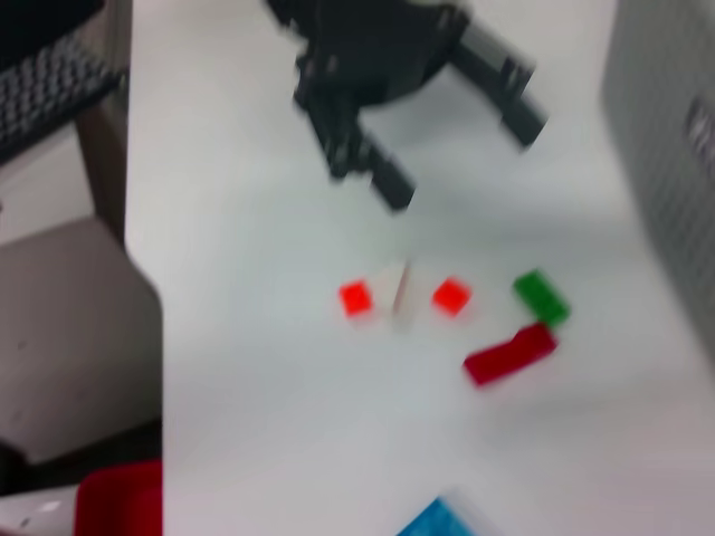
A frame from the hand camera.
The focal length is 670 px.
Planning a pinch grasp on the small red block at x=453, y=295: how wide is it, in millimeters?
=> 17 mm.
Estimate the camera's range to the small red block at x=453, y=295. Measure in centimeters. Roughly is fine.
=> 39 cm.
